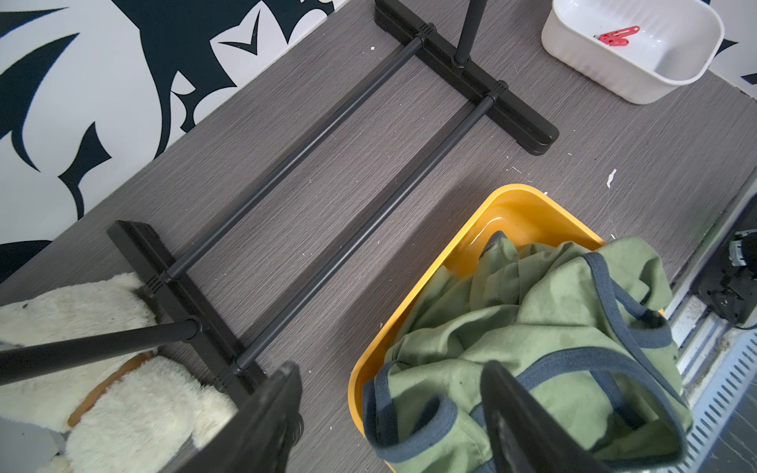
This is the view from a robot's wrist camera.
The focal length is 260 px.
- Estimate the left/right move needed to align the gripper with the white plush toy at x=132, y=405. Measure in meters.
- Left 0.279 meters
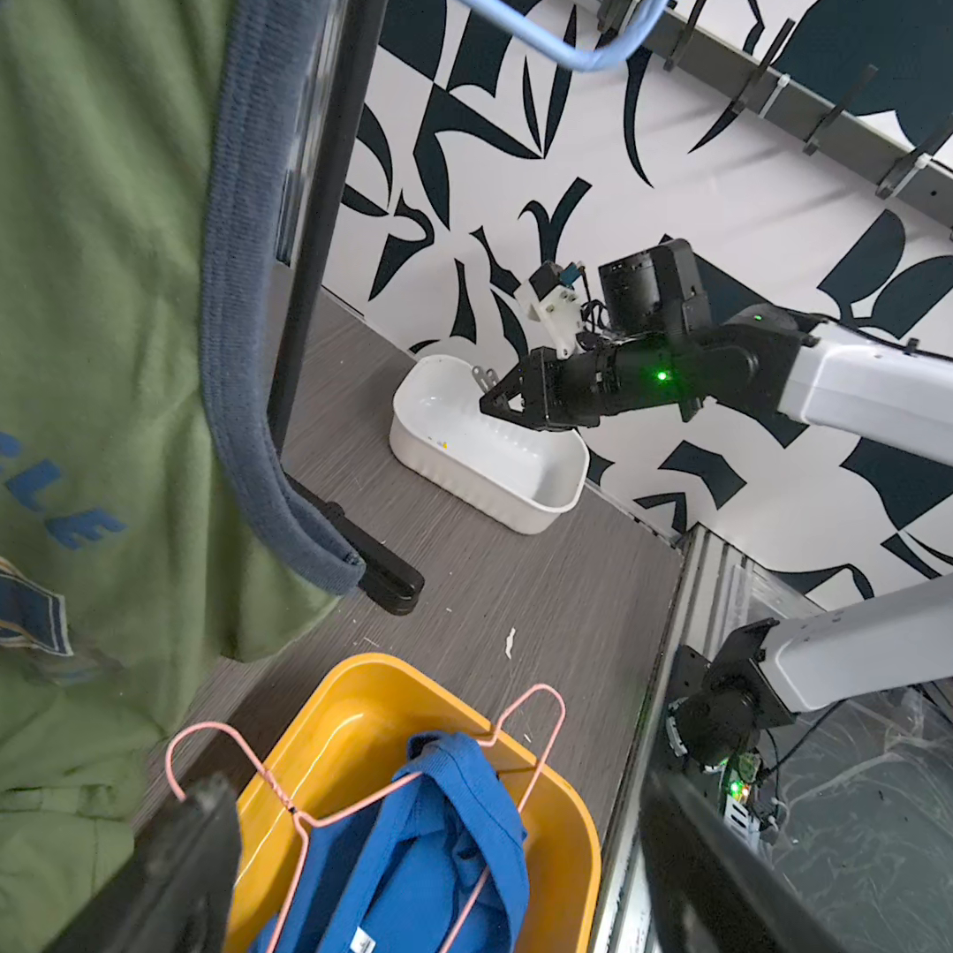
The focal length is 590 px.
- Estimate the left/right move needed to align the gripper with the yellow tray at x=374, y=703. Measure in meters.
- Left 0.047 meters
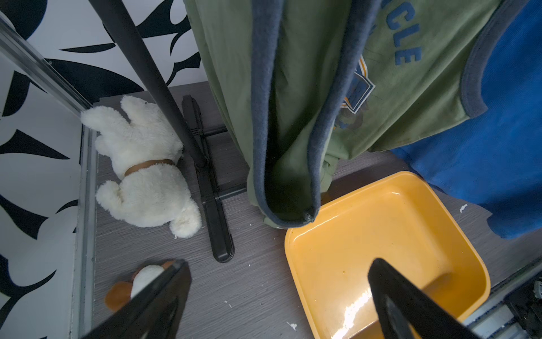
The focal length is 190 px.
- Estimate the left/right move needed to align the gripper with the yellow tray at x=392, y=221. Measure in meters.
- Right 0.271 meters
